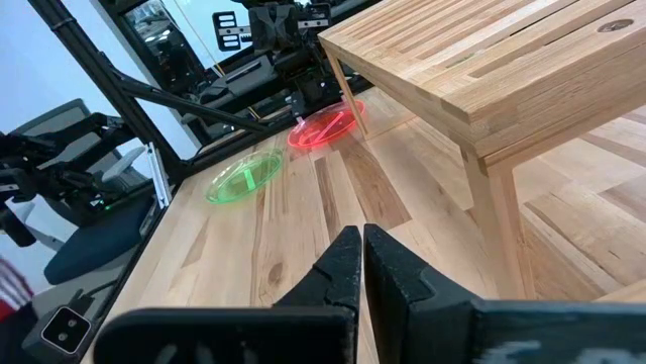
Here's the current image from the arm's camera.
As seen in the photo, which lies farther from the camera: the spot at pixel [8, 90] or the spot at pixel [197, 19]? Answer in a sentence.
The spot at pixel [197, 19] lies farther out.

What distance is the spot at pixel [453, 153] from the camera at? In centimetres, please. Tell me briefly.
Around 38.8cm.

What depth does the camera see the spot at pixel [24, 179] at? In centimetres, please. Tell me briefly.
Roughly 66.4cm from the viewpoint.

I want to know how far the spot at pixel [536, 35] is from the camera. In centimetres, please. Tell me briefly.
12.7cm or so.

